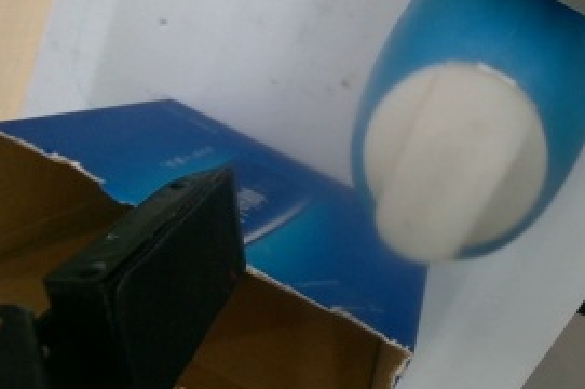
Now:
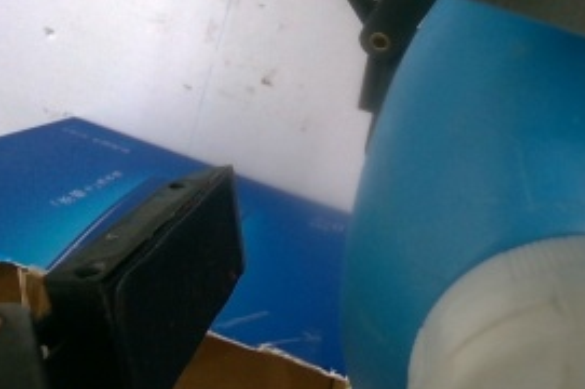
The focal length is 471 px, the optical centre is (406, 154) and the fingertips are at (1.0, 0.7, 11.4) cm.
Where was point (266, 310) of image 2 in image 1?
[336, 279]
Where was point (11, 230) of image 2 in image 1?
[133, 179]
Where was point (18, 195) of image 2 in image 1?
[134, 153]
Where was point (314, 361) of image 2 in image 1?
[378, 329]
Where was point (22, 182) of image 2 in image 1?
[134, 145]
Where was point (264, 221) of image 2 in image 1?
[328, 210]
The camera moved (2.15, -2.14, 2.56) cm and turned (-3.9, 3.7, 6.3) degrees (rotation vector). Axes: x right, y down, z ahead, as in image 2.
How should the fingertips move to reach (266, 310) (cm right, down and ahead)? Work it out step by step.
In image 1: (336, 279)
Lens distortion: small
Without the rotation = (336, 279) rotated by (3.9, -3.7, -6.3) degrees = (318, 255)
Parallax in y = 255 - 310 = -55 px
Pixels from centre = 255 - 154 = 101 px
Depth = (focal length * move down - pixels from centre * move ahead) / parallax = (471 * (-2.14) - 101 * 2.56) / (-55) = (-1007.94 - 258.56) / (-55) = -1266.5 / (-55) = 23.0 cm
Right of the camera = (x - centre x) * depth / focal length = (266 - 406) * 23.0 / 471 = -6.8 cm
Down from the camera = (y - centre y) * depth / focal length = (310 - 154) * 23.0 / 471 = 7.6 cm
Offset = (right, down, depth) - fingertips = (-6.8, 7.6, 23.0) - (1.0, 0.7, 11.4) = (-7.8, 6.9, 11.6) cm
Is that point where the fingertips would close? no
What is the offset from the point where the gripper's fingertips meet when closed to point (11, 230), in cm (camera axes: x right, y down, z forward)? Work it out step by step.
In image 1: (133, 179)
Lens distortion: small
Without the rotation = (133, 179) rotated by (3.9, -3.7, -6.3) degrees = (95, 180)
Parallax in x = 95 - 11 = 84 px
Pixels from centre = 95 - 406 = -311 px
Depth = (focal length * move right - pixels from centre * move ahead) / parallax = (471 * 2.15 - (-311) * 2.56) / 84 = (1012.65 - (-796.16)) / 84 = 1808.81 / 84 = 21.5 cm
Right of the camera ≈ -18.3 cm
Down from the camera ≈ 3.5 cm
Offset = (right, down, depth) - fingertips = (-18.3, 3.5, 21.5) - (1.0, 0.7, 11.4) = (-19.3, 2.8, 10.1) cm
Is that point where the fingertips would close? no
